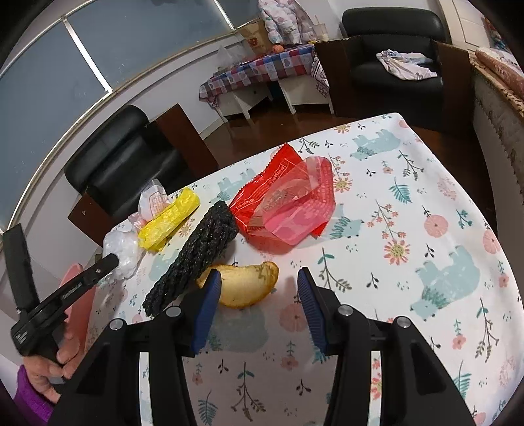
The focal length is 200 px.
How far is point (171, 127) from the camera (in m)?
0.982
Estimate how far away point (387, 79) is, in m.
0.687
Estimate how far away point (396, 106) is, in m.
0.779
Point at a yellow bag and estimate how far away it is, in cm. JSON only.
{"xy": [168, 218], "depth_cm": 22.3}
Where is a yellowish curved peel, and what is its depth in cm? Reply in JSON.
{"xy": [242, 288], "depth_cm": 14.1}
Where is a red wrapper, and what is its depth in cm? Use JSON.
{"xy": [285, 203], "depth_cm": 16.6}
